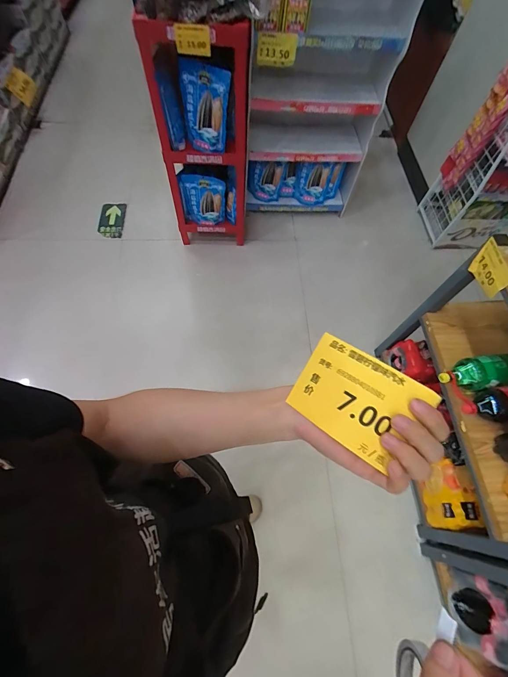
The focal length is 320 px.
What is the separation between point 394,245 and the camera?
7.027 feet

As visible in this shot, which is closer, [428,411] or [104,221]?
[428,411]

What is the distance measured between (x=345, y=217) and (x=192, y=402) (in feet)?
6.989

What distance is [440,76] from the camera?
1.736 metres

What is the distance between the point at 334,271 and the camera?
226.2 centimetres

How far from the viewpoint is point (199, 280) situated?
206.4cm

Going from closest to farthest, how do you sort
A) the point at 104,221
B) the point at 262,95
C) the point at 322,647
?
1. the point at 322,647
2. the point at 262,95
3. the point at 104,221

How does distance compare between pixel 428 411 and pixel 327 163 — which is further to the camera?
pixel 327 163

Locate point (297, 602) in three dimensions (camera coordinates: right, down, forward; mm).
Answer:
(167, 1020, 1218)

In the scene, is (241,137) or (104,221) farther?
(104,221)

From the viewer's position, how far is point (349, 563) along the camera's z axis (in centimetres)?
128.8

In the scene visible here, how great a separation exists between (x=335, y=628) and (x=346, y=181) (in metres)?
2.075

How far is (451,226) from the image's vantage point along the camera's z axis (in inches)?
68.82

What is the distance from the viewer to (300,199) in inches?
74.77

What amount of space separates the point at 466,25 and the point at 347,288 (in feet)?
4.728

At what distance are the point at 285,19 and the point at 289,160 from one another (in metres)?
0.578

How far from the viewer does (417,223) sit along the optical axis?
6.708 feet

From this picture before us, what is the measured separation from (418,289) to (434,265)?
0.552 feet

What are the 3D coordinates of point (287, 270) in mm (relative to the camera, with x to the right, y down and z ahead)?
(236, -482, 2239)

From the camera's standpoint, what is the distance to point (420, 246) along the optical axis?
6.575 feet

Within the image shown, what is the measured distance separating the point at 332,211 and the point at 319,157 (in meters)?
0.433

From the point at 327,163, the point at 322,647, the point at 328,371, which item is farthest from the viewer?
the point at 327,163

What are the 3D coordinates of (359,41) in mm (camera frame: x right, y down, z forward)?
(405, -1144, 1212)
